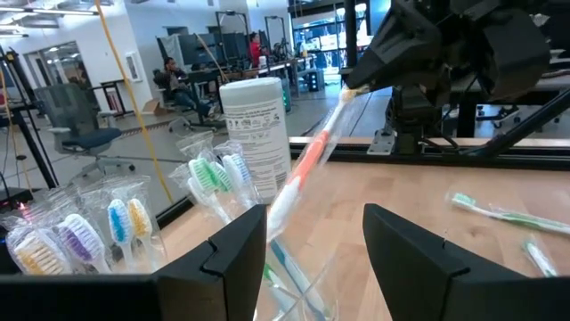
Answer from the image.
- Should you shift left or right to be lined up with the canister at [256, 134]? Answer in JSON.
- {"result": "left"}
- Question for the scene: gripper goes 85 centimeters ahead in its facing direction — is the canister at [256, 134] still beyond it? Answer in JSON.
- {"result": false}
